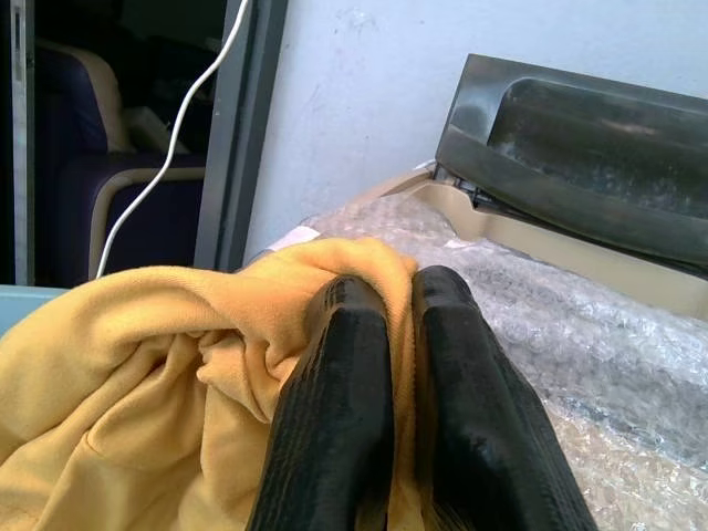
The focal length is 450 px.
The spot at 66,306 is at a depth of 4.2 inches.
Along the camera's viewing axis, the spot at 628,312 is 10.4 inches out.
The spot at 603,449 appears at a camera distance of 7.9 inches.
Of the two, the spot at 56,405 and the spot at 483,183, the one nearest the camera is the spot at 56,405.
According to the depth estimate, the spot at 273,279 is 4.0 inches from the camera.
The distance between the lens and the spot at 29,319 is 4.4 inches.
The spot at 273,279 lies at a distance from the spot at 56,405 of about 2.5 inches.
